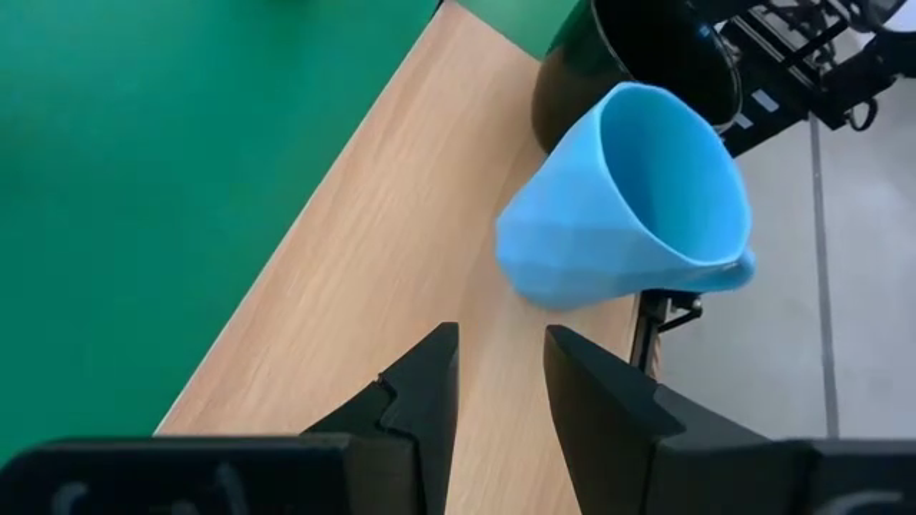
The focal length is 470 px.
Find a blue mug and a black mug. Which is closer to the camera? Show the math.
Blue mug: pixel (624, 222), depth: about 17.7 cm
Black mug: pixel (647, 42), depth: about 29.7 cm
Comparison: 17.7 < 29.7
Closer to the camera: blue mug
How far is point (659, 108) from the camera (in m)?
0.214
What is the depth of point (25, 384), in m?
0.188
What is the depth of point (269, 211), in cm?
25.8
